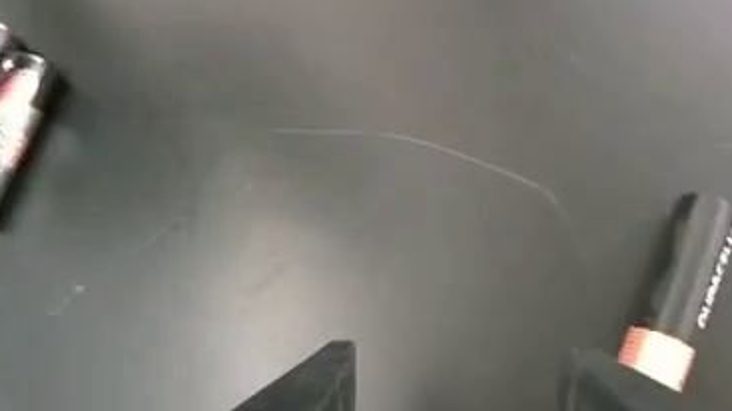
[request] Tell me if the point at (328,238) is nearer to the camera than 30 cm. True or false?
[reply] True.
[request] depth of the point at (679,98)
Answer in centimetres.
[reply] 16.1 cm.
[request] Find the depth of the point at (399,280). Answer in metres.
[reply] 0.161 m.
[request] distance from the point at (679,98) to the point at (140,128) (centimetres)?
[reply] 14.6 cm.
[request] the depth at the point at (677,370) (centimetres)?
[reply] 12.7 cm.
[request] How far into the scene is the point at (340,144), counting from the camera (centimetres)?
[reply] 17.6 cm.
